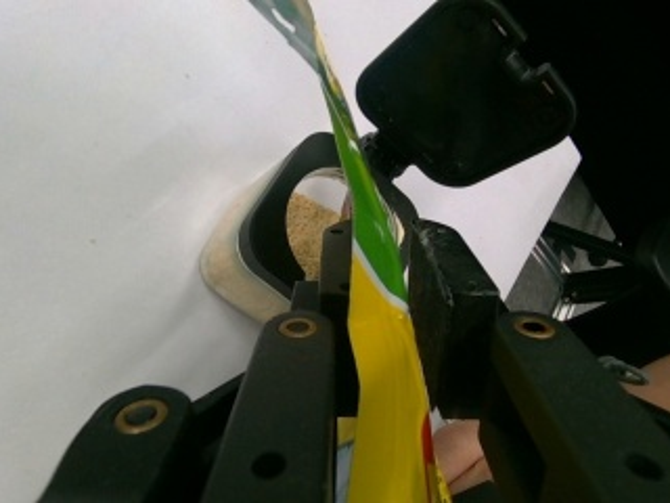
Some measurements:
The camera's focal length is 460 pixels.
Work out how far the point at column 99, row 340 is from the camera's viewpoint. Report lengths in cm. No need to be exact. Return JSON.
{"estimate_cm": 22}

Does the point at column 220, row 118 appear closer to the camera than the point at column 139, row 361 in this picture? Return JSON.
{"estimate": false}

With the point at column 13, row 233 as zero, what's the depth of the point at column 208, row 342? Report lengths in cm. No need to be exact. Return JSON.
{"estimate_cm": 4}

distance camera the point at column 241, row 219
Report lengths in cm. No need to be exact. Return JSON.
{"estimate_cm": 20}

